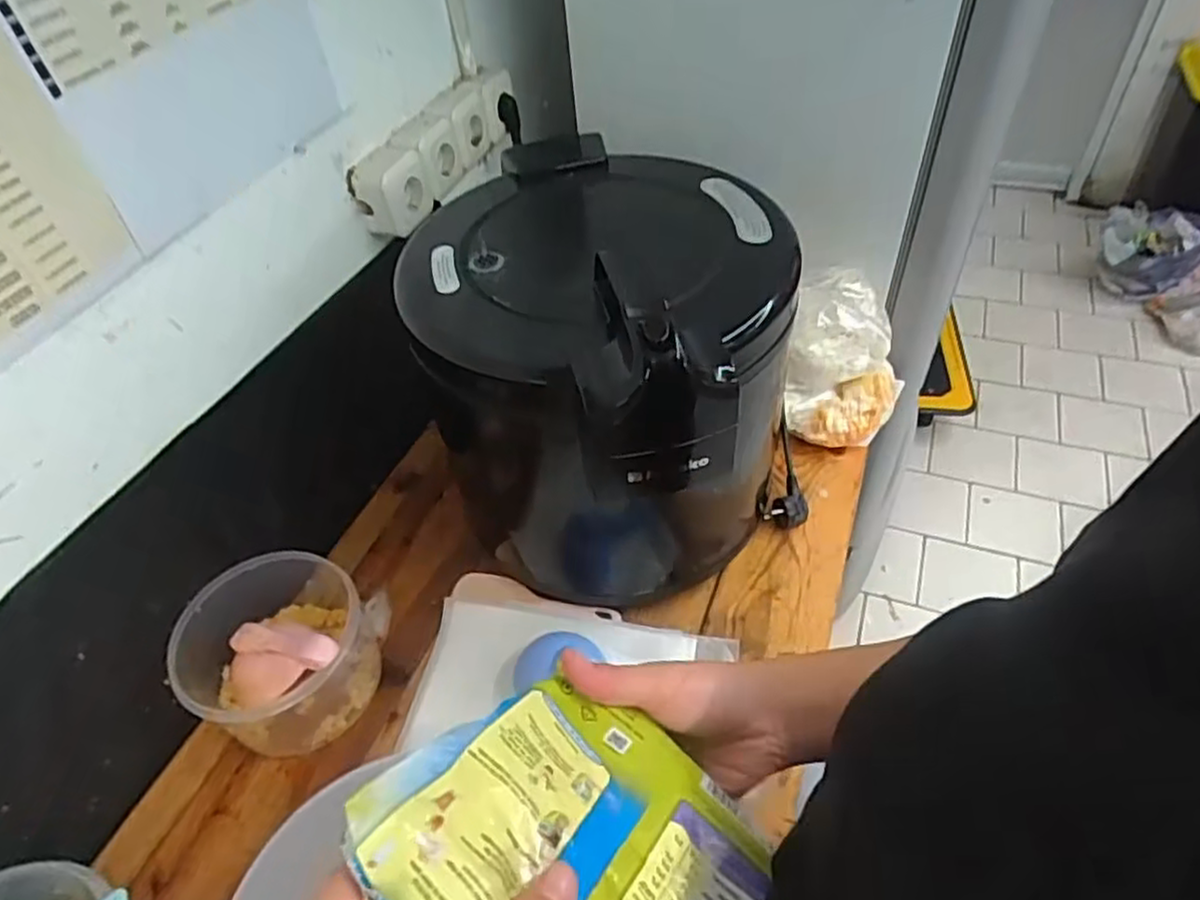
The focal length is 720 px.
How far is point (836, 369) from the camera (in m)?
0.851
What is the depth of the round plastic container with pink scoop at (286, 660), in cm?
74.1
